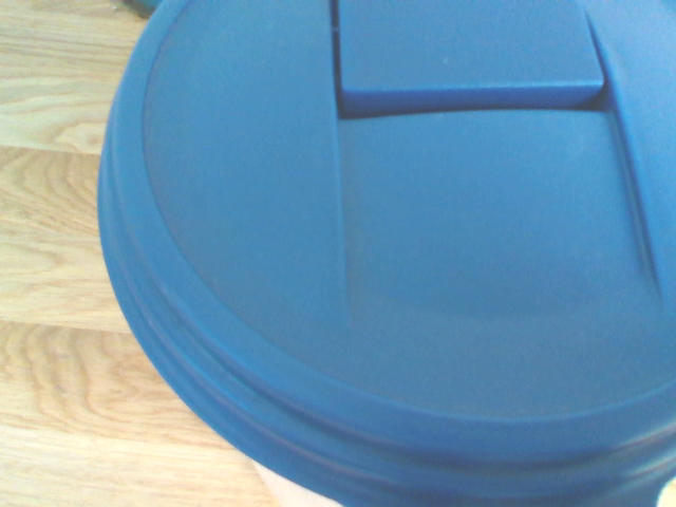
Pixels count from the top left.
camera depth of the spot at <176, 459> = 29 centimeters.
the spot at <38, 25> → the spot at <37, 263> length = 16 centimeters.
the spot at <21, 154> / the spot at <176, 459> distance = 19 centimeters.
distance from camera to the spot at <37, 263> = 32 centimeters.
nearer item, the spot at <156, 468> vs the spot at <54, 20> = The spot at <156, 468>.
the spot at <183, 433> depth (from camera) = 29 centimeters.
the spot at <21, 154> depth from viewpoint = 35 centimeters.
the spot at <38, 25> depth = 39 centimeters.
